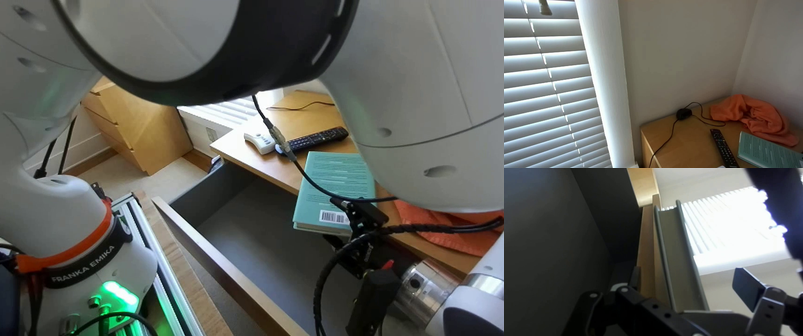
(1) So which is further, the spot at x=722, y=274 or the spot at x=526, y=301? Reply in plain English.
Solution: Out of the spot at x=722, y=274 and the spot at x=526, y=301, the one further from the camera is the spot at x=722, y=274.
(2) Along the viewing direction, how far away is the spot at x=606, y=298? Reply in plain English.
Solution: The estimated depth of the spot at x=606, y=298 from the camera is 11.1 cm.
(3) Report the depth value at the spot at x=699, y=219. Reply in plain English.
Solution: Seen from the camera, the spot at x=699, y=219 lies at a depth of 131.3 cm.
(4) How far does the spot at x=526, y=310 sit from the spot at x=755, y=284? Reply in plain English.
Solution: The spot at x=755, y=284 and the spot at x=526, y=310 sit about 31.7 cm from each other.
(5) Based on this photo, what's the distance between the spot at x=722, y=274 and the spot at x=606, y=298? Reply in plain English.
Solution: The estimated distance from the spot at x=606, y=298 to the spot at x=722, y=274 is 86.0 cm.
